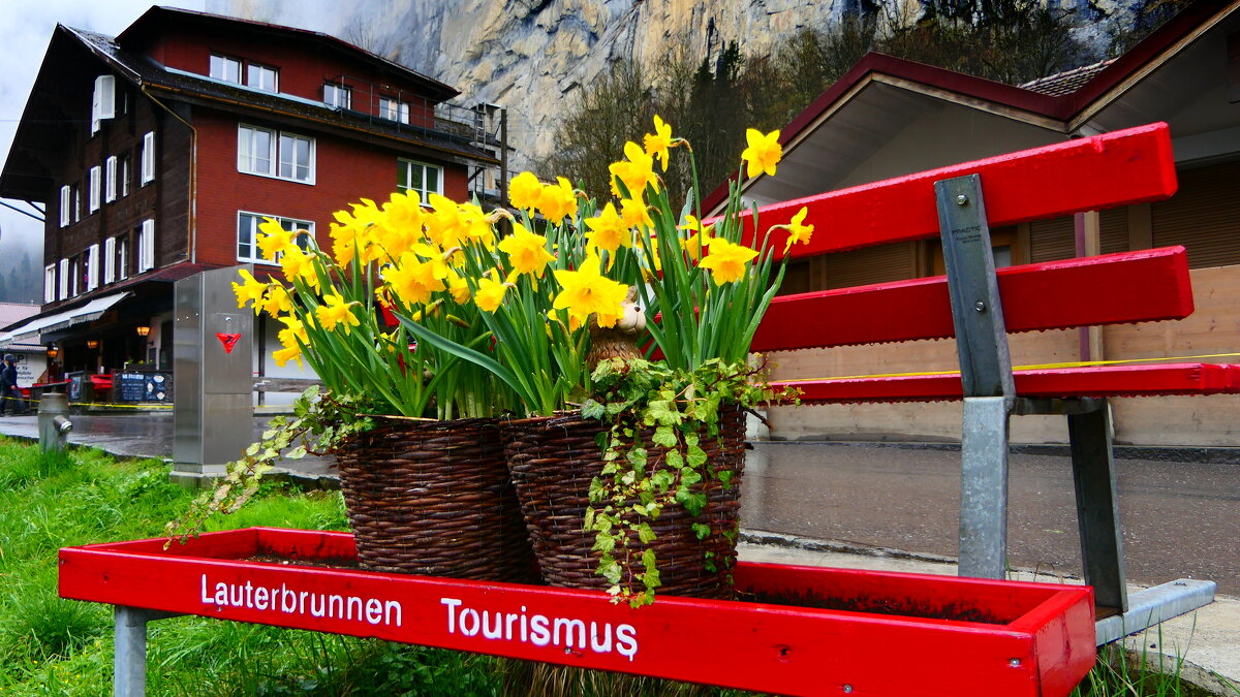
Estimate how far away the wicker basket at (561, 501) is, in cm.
143.9
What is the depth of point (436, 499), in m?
1.638
